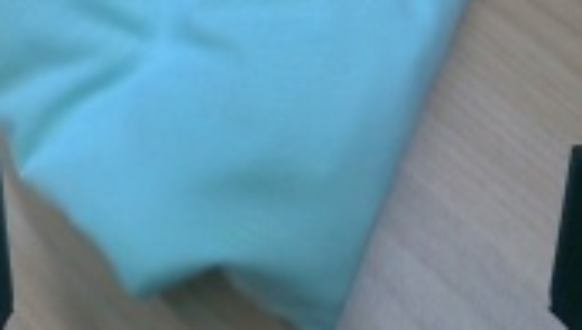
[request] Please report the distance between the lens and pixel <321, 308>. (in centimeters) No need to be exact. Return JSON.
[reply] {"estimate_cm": 15}
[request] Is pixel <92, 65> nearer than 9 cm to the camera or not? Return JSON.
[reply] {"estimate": false}
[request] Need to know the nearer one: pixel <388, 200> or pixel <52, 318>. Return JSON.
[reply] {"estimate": "pixel <52, 318>"}
